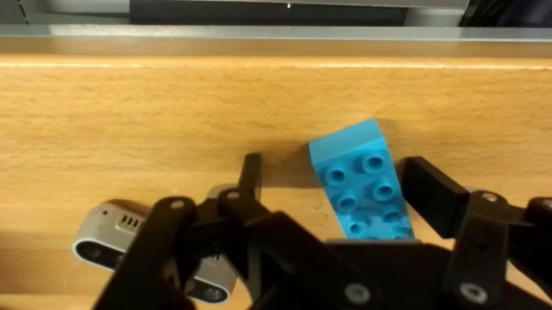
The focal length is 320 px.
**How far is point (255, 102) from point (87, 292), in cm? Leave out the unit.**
20.2

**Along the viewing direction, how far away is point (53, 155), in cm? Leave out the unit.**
16.4

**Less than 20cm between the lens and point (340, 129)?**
yes

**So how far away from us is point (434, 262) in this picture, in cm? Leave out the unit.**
8.7

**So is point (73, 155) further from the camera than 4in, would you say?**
yes

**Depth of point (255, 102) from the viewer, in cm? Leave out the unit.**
14.6

